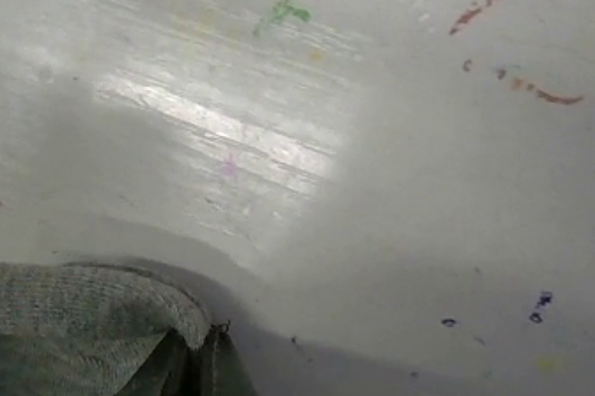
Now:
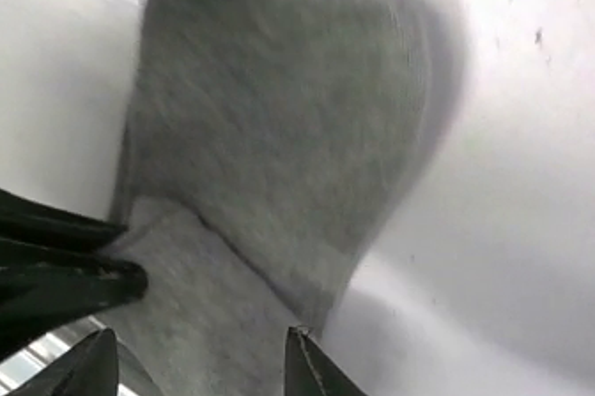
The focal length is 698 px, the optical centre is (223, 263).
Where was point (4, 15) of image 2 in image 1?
out of view
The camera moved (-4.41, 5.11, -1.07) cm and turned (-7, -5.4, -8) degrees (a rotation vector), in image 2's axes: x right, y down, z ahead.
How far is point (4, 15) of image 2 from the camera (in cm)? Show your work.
Same point in image 1: out of view, so can't triangulate
Estimated depth ≈ 22.7 cm
